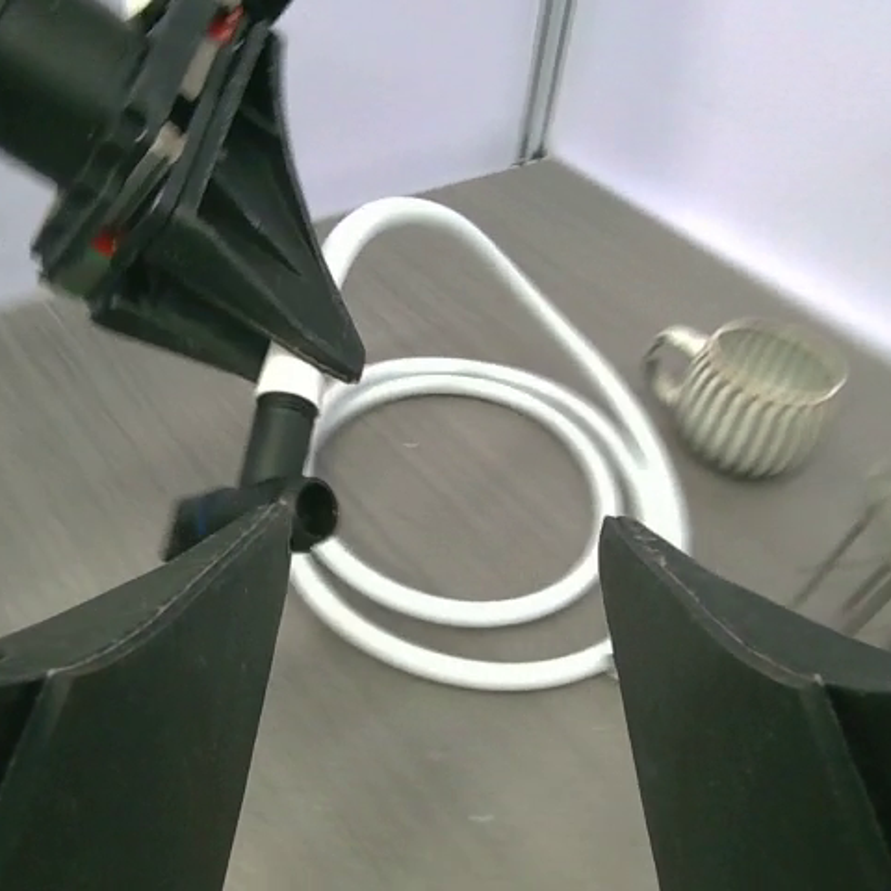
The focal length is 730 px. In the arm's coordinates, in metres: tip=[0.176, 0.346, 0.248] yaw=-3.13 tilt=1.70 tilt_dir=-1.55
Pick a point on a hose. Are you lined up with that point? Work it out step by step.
Hose: pixel (619, 450)
Going straight down, the gripper lands at: (403, 885)
Error right in the image ≈ 0.130 m
Error up in the image ≈ 0.261 m
Image right, in the arm's axes = (cos(yaw), sin(yaw)) = (cos(-3.13), sin(-3.13)) = (-1.000, -0.012)
Image up, in the arm's axes = (-sin(yaw), cos(yaw)) = (0.012, -1.000)
Move = error right * image right + error up * image up = 0.130 * (-1.000, -0.012) + 0.261 * (0.012, -1.000) = (-0.127, -0.263) m
Goal = tip + move = (0.176, 0.346) + (-0.127, -0.263) = (0.049, 0.083) m
Length of the move = sqrt((-0.127)^2 + (-0.263)^2) = 0.292 m
Lined up (within 0.02 m)? 0.292 >= 0.02, so no
